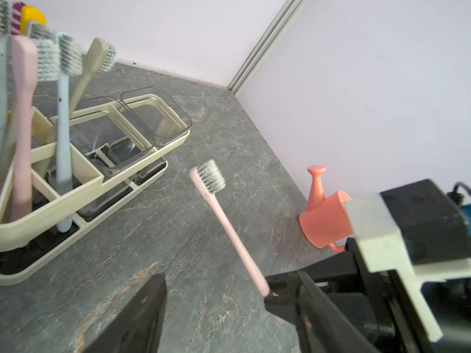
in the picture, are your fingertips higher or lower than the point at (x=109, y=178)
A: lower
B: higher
A
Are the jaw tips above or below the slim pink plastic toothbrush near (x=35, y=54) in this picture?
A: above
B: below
B
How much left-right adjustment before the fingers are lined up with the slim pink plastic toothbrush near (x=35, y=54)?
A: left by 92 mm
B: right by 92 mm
A
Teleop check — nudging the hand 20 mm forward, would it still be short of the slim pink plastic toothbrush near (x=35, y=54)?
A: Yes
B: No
A
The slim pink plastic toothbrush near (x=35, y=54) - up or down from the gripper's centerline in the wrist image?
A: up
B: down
A
